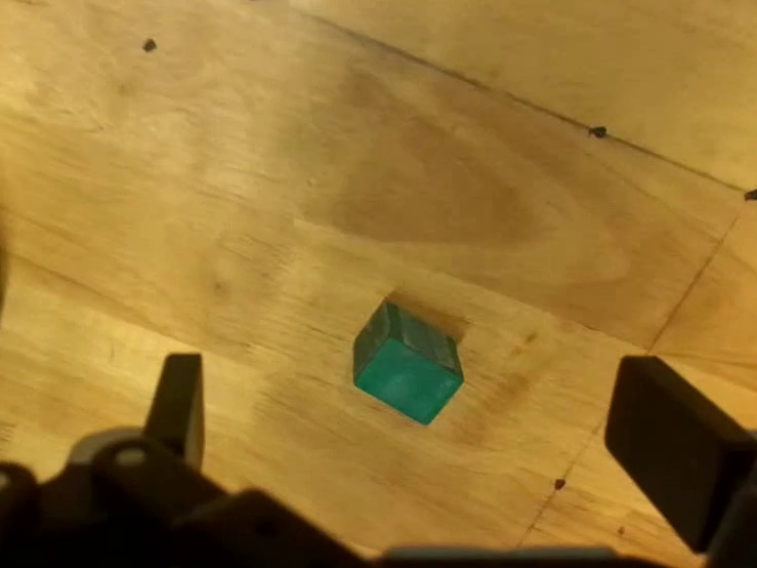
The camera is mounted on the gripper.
Input: Not the length, the width: how wide is the tiny green cube?
Output: 48mm
